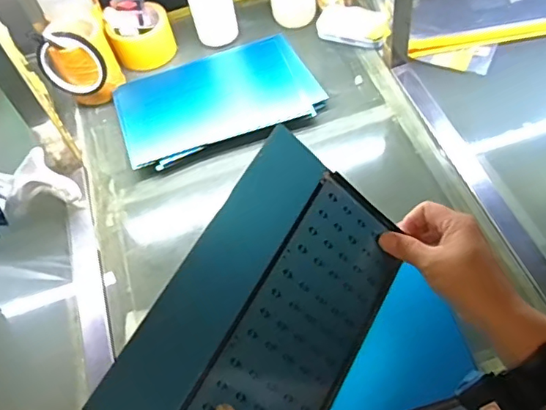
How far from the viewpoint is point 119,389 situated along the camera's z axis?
344mm

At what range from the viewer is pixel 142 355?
35.6 cm

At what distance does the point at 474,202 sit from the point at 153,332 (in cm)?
45.1

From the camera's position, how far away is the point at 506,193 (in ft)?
2.15

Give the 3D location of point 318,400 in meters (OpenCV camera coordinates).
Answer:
(0.037, 0.160, 0.413)

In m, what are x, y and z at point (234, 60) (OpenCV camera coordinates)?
(-0.059, -0.230, 0.857)

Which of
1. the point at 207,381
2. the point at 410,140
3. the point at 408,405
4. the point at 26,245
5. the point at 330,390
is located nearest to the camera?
the point at 207,381

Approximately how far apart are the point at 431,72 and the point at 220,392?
620 millimetres

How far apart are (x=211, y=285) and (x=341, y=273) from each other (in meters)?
0.12

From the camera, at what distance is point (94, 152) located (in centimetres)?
77.8

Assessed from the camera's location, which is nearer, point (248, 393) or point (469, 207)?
point (248, 393)

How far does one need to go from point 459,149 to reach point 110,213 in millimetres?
477

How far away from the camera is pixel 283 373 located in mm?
400

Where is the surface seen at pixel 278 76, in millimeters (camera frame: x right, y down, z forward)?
(10, -198, 825)

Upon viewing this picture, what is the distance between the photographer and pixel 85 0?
82.2cm

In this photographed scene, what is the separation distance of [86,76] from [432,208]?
0.55 metres

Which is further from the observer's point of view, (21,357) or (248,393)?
(21,357)

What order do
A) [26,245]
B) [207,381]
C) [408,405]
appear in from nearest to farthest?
[207,381], [408,405], [26,245]

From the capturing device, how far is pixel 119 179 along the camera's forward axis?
0.74 metres

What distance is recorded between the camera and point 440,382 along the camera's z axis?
20.95 inches

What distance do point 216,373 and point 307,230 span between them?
0.14 metres

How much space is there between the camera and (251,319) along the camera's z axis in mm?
397

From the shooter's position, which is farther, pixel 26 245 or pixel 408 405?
pixel 26 245
